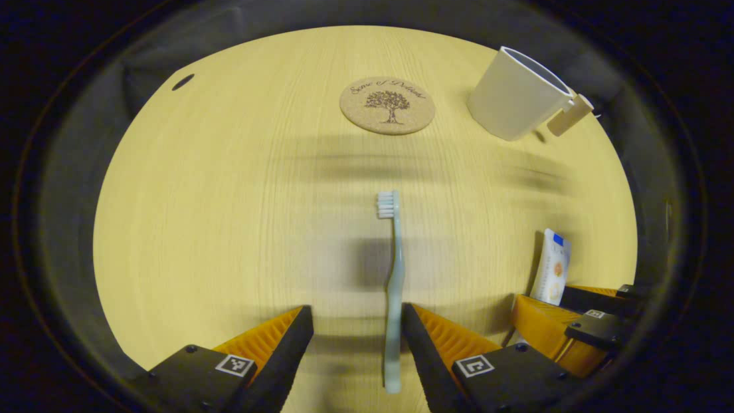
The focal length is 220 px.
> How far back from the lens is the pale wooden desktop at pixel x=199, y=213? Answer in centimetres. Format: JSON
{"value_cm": 13.2}
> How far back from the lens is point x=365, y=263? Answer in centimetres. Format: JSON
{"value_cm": 12.9}
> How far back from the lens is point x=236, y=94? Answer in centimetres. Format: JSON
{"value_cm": 16.8}
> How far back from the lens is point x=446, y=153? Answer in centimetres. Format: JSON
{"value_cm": 15.2}
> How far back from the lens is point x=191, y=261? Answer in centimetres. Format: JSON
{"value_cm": 12.0}
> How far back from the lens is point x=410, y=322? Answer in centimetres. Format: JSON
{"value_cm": 11.1}
